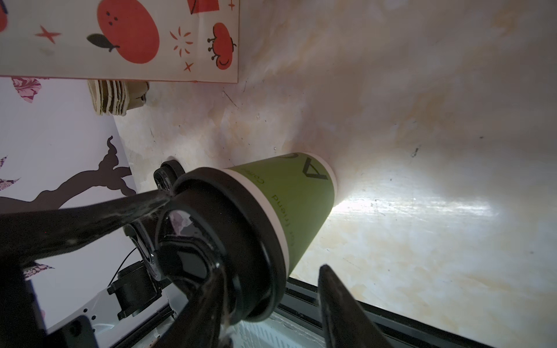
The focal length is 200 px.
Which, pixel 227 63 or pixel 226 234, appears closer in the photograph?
pixel 226 234

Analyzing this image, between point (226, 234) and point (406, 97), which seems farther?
point (406, 97)

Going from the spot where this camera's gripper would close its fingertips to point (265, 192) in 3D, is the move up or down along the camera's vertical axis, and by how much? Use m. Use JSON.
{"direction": "up", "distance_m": 0.037}

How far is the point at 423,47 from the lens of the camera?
119mm

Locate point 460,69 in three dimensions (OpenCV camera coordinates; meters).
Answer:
(0.109, -0.051, 0.111)

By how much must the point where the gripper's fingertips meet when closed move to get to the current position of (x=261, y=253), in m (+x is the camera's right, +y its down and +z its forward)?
(-0.003, -0.011, -0.001)

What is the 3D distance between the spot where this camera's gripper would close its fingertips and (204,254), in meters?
0.033

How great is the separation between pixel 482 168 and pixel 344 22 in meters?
0.126

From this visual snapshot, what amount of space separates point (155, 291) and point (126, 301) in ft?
0.162

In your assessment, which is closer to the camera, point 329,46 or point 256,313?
point 256,313

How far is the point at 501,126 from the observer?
106mm

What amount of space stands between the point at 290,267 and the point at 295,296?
0.185 m

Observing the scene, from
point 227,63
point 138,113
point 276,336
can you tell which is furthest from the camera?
point 138,113

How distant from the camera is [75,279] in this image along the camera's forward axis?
1.967 feet

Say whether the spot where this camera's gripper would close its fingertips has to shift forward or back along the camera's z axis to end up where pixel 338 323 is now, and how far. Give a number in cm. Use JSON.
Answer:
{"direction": "back", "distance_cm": 2.5}

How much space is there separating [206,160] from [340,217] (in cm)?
22.4

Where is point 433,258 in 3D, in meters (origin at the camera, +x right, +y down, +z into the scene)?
(0.119, 0.064, 0.142)

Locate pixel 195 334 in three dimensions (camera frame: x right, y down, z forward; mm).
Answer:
(-24, 50, 61)

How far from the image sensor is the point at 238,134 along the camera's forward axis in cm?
25.2

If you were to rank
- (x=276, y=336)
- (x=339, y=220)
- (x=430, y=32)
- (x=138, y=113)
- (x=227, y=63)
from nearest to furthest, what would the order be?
(x=430, y=32) → (x=339, y=220) → (x=227, y=63) → (x=276, y=336) → (x=138, y=113)

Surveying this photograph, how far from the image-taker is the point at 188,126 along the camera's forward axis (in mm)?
331

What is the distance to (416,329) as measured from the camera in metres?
0.162

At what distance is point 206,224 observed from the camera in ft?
0.298

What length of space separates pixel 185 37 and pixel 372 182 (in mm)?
191

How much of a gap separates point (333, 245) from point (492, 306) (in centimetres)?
10.7

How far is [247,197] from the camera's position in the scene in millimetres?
98

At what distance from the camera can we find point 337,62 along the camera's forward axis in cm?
15.2
